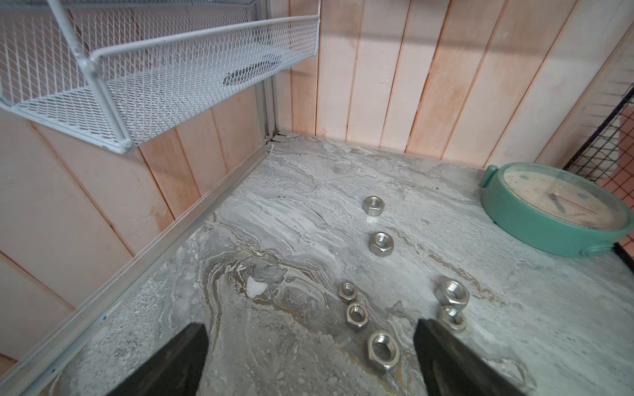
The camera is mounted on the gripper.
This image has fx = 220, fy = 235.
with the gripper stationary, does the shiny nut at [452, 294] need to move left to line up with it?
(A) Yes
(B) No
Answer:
A
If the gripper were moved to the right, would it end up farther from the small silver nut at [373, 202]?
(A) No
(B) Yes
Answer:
A
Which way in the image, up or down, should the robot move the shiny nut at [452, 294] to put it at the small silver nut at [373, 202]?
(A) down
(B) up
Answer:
B
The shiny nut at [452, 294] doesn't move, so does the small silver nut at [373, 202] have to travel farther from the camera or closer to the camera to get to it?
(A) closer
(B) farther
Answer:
A
